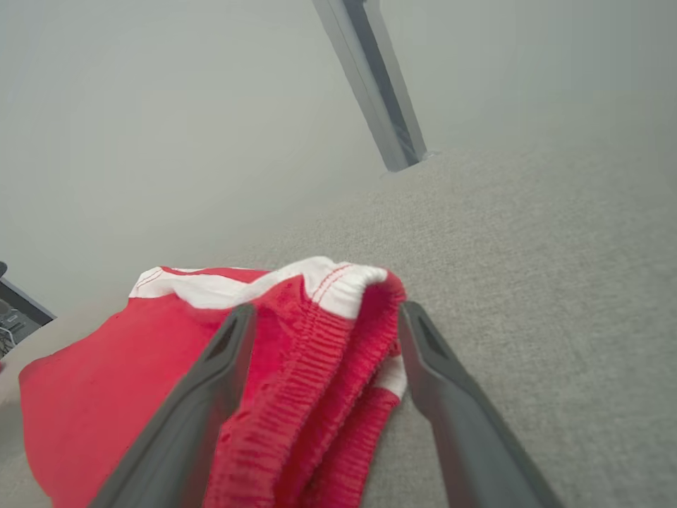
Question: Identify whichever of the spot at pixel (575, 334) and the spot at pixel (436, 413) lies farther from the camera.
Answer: the spot at pixel (575, 334)

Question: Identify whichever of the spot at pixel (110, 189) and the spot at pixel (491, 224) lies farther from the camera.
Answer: the spot at pixel (110, 189)

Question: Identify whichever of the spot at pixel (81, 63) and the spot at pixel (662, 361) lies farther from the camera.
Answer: the spot at pixel (81, 63)

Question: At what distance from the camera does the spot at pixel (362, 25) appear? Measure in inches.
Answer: 19.4in

